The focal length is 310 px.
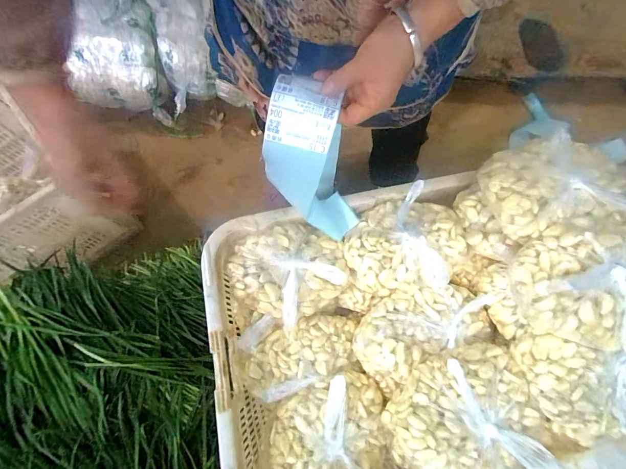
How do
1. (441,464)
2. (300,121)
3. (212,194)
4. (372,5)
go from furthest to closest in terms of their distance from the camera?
(212,194) > (441,464) > (372,5) > (300,121)

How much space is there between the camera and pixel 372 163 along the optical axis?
81.0 centimetres

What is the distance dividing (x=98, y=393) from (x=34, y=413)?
9.7 cm

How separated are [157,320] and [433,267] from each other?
57.7 centimetres

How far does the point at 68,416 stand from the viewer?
0.525 m

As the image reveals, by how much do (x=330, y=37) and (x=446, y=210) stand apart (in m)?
0.336

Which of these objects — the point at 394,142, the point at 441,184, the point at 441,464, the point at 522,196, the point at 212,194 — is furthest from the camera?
the point at 212,194

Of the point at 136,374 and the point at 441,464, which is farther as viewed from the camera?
the point at 136,374

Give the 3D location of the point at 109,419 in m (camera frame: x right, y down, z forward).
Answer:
(-0.352, 0.321, 0.537)

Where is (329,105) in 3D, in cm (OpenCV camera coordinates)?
(1.7, -13.3, 31.9)

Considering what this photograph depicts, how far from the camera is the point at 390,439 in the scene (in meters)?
0.491

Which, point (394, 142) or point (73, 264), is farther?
point (394, 142)

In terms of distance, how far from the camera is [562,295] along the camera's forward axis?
402 millimetres

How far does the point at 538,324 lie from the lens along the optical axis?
42.2cm

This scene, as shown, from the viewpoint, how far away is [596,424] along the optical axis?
1.355 feet

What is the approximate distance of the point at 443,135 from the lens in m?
0.992

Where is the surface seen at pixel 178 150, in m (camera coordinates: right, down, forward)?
(-0.427, -0.268, 0.986)

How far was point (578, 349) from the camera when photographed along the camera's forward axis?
424 mm

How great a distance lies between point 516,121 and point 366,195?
2.571ft

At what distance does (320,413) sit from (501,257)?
37.3cm

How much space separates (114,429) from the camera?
0.536 m

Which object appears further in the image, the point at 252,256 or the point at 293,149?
the point at 252,256

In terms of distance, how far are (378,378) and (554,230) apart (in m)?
0.348
